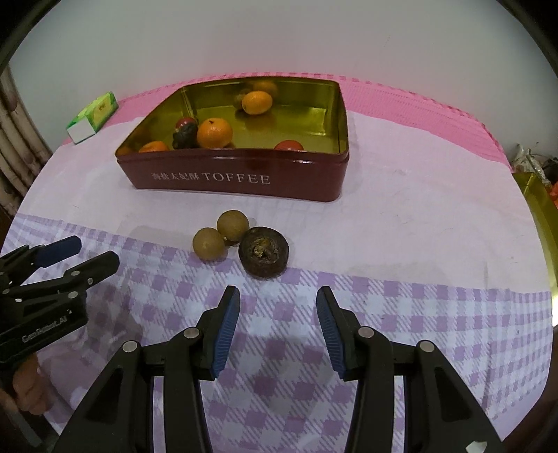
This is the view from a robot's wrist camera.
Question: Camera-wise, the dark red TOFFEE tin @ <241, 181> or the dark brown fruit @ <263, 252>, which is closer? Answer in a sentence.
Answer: The nearer one is the dark brown fruit.

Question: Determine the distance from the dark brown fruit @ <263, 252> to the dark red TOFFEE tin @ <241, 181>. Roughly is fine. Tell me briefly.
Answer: Estimated: 7 cm.

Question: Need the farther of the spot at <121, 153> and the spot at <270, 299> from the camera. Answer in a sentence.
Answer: The spot at <121, 153> is further.

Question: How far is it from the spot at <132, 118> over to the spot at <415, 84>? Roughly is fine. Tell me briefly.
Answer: Estimated: 59 cm.

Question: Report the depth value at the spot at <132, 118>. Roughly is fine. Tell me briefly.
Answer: 32 cm from the camera.

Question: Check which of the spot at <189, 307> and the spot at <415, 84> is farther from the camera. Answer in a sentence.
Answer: The spot at <415, 84>, it's more distant.

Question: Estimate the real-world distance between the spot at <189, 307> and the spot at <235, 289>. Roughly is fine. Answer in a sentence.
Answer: It's about 6 cm.

